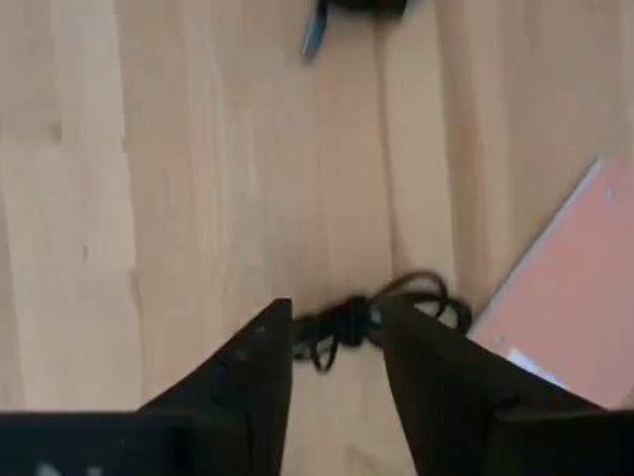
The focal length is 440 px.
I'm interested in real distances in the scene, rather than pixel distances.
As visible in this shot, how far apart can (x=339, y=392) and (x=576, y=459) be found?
30.8cm

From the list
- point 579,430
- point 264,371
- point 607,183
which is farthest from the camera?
point 607,183

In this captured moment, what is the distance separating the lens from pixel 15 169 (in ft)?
1.023

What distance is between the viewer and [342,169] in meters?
0.330

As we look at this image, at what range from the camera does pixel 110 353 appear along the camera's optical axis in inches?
12.56

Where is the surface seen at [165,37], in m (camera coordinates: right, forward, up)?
(-0.112, 0.319, 0.149)

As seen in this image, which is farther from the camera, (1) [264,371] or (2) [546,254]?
(2) [546,254]

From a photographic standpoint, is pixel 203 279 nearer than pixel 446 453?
No

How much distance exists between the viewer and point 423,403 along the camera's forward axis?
3.03 inches

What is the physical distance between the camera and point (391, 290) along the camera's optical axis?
1.096 feet

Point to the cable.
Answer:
(369,318)

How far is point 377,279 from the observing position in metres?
0.334

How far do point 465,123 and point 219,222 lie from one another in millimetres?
200

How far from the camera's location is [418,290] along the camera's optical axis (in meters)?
0.336

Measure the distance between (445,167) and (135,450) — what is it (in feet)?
1.080

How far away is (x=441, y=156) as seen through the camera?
336mm

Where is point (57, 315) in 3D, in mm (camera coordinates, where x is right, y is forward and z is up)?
(-194, 316, -58)

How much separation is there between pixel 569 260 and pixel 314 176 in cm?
20.3
